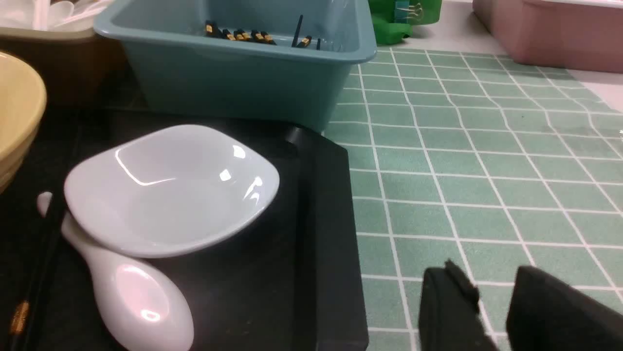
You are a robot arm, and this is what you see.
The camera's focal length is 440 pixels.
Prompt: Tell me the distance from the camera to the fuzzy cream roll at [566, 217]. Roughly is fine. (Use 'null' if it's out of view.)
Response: null

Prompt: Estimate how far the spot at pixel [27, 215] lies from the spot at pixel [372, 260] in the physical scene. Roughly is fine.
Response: 0.24 m

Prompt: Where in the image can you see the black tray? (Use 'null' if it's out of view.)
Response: [331, 243]

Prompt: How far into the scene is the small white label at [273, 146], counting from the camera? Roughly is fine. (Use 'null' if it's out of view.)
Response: null

